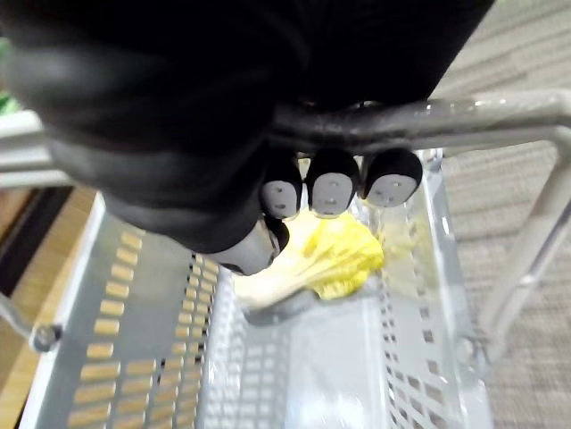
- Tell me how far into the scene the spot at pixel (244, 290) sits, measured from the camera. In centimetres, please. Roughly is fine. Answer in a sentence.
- The spot at pixel (244, 290) sits 33 centimeters from the camera.
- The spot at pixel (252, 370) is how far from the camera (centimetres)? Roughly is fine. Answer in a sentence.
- The spot at pixel (252, 370) is at a depth of 32 centimeters.
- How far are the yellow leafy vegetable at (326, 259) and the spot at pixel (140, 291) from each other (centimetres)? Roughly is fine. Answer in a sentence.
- Measured point to point, the yellow leafy vegetable at (326, 259) and the spot at pixel (140, 291) are 19 centimeters apart.
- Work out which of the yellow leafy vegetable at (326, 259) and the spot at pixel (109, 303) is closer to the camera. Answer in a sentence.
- The nearer to the camera, of the yellow leafy vegetable at (326, 259) and the spot at pixel (109, 303), is the spot at pixel (109, 303).
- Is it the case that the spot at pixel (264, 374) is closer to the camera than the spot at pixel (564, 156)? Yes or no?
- No
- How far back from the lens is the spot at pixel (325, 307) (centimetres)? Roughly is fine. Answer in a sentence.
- The spot at pixel (325, 307) appears at a camera distance of 32 centimeters.
